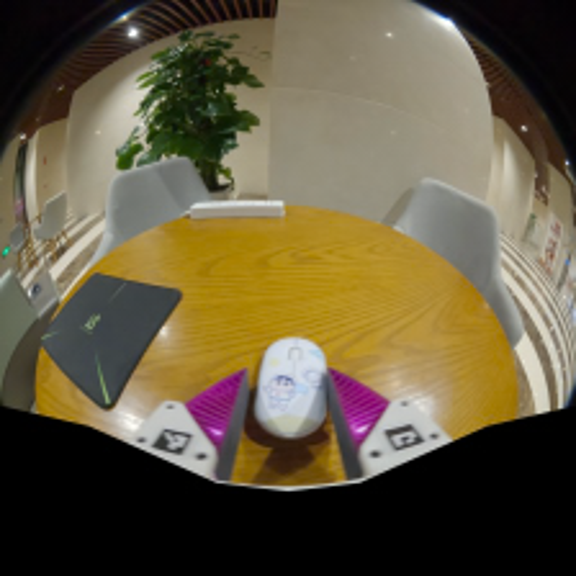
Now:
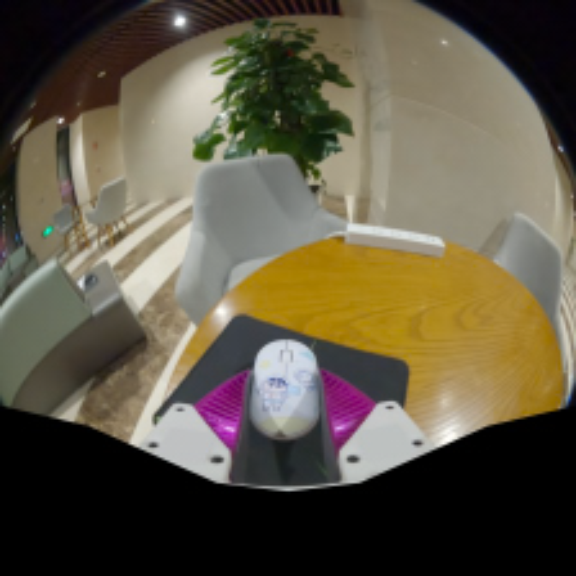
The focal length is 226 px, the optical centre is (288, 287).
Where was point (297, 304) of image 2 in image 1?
[129, 262]
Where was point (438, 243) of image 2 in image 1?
[278, 204]
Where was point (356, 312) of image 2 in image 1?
[165, 262]
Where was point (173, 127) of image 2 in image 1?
[110, 138]
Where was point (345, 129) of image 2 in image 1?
[243, 127]
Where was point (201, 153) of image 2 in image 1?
[122, 163]
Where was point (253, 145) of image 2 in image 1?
[158, 151]
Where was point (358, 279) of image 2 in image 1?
[182, 240]
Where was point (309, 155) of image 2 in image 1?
[210, 155]
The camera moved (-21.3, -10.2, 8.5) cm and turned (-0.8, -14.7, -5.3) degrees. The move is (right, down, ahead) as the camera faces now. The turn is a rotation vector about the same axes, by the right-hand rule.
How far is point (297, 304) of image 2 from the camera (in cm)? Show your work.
Match in image 1: (129, 262)
Lens distortion: too large to triangulate
Depth ≈ 33.2 cm
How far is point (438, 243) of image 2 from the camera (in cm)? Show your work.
Match in image 1: (278, 204)
Lens distortion: too large to triangulate
Depth ≈ 41.9 cm
